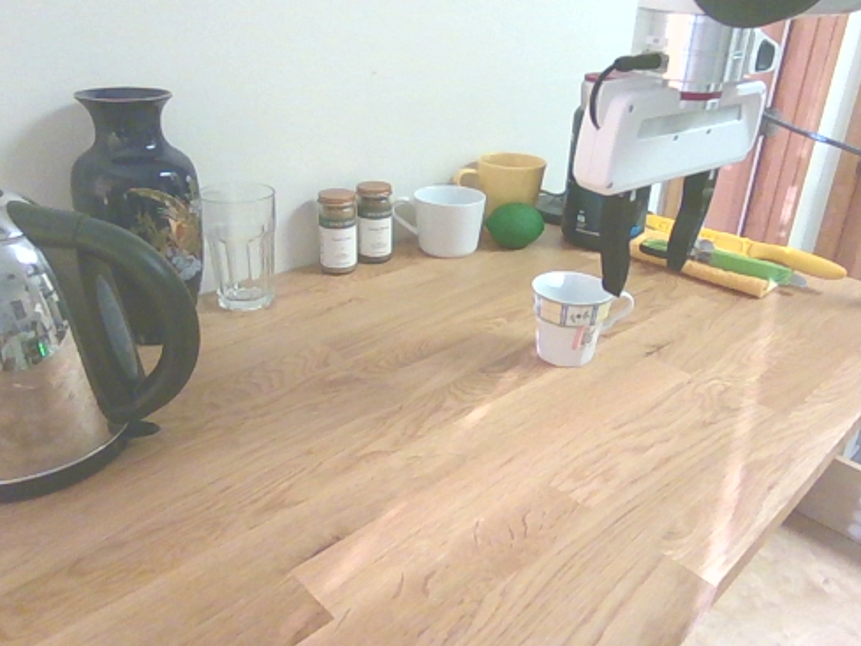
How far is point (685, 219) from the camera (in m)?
0.616
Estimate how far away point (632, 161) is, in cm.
51.2
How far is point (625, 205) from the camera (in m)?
0.540
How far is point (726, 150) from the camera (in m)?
0.583
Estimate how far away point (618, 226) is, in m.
0.555
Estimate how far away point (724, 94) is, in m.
0.546
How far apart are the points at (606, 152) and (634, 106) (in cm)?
3.8
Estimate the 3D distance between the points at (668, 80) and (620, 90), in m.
0.054
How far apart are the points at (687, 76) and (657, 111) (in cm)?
3.1
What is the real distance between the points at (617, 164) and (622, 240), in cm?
7.8
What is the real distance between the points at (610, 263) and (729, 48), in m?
0.187
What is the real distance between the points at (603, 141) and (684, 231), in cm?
17.1
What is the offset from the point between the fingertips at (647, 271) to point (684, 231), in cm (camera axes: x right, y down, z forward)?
3.5, -3.7, 0.5
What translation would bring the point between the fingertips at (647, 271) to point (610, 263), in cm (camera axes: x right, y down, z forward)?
-4.2, -0.6, -3.5
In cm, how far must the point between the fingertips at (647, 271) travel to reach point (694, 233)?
5.6
